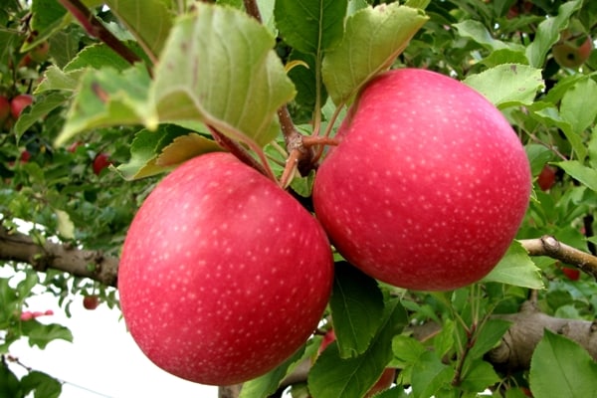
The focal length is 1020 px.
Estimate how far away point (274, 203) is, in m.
0.341
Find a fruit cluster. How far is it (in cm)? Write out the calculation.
Pixel: (280, 257)
Edges: (124, 316), (518, 140)
Apparent size = √((518 − 124)² + (316 − 140)²) = 432 px
Real size ≈ 14.5 cm
Distance = focal length × real size ÷ apparent size = 1020 × 14.5 ÷ 432 = 34.2 cm
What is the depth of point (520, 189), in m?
0.350
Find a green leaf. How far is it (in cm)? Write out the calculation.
Pixel: (162, 150)
Edges: (116, 167), (213, 141)
Apparent size = √((213 − 116)² + (167 − 141)²) = 100 px
Real size ≈ 3.9 cm
Distance = focal length × real size ÷ apparent size = 1020 × 3.9 ÷ 100 = 39.8 cm
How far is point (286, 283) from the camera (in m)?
0.336
